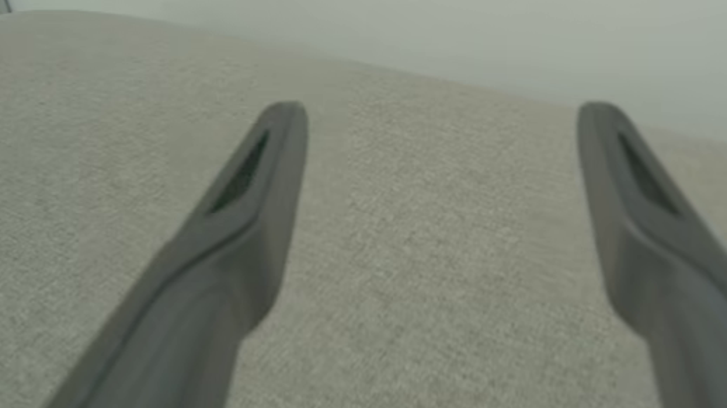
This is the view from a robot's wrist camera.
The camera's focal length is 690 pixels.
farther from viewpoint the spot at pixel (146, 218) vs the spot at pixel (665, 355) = the spot at pixel (146, 218)
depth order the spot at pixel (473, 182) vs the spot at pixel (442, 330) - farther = the spot at pixel (473, 182)
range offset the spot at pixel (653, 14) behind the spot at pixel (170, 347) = 0.395 meters
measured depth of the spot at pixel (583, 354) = 0.224 meters
